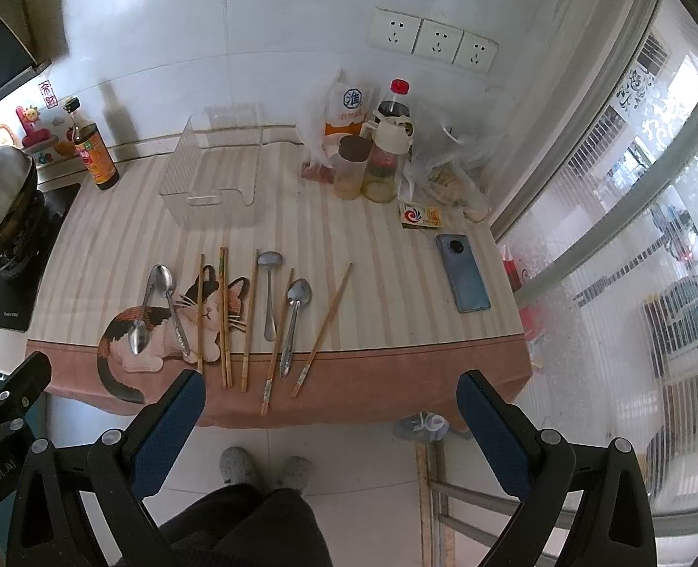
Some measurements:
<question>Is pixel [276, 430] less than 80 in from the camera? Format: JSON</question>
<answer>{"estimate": true}</answer>
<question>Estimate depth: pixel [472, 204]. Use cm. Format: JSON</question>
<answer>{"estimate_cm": 56.0}</answer>
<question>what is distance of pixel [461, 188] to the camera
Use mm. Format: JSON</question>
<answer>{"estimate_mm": 570}</answer>
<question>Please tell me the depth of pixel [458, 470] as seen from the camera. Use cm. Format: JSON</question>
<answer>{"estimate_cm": 91.6}</answer>
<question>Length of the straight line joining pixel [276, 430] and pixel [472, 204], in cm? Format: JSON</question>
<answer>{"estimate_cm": 104.1}</answer>
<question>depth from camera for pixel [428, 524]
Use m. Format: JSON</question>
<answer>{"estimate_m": 0.954}</answer>
